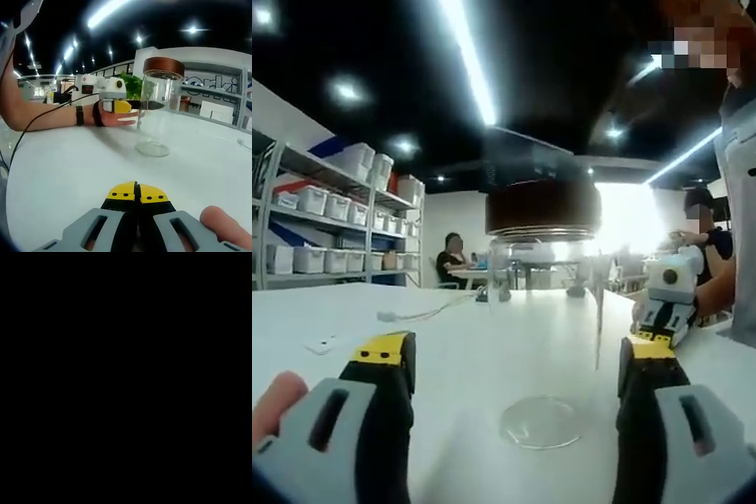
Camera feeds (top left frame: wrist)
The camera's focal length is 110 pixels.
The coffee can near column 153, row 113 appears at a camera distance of 18.0cm.
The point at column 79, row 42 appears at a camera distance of 276.9cm.
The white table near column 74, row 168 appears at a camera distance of 13.6cm.
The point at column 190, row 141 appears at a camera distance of 28.1cm.
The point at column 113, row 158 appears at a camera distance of 17.6cm.
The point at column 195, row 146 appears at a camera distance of 24.8cm.
